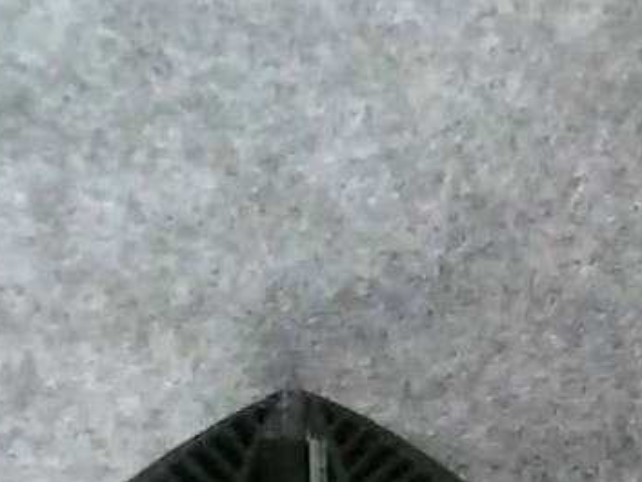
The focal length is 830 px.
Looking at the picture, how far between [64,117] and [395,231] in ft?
0.154

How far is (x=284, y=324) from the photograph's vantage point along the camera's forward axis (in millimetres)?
117

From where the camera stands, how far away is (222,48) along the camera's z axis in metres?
0.109

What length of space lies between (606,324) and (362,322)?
36mm

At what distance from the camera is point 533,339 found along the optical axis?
0.394 feet

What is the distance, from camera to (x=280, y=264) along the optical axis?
0.115m

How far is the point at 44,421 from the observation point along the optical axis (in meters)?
0.118

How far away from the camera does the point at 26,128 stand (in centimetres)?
11.0

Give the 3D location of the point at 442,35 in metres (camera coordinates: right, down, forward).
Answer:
(0.016, -0.027, 0.111)

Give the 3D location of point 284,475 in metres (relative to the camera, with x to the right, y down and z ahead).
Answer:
(-0.005, 0.031, 0.110)

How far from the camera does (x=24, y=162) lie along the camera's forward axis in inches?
4.36

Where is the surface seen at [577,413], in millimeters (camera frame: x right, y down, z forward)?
(38, 26, 123)

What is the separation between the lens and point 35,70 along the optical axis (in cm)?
10.9

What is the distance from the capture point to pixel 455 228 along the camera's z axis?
0.381 feet

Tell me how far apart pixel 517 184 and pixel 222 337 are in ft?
0.153

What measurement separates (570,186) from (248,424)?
0.182 ft

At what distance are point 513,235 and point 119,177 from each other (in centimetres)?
5.5
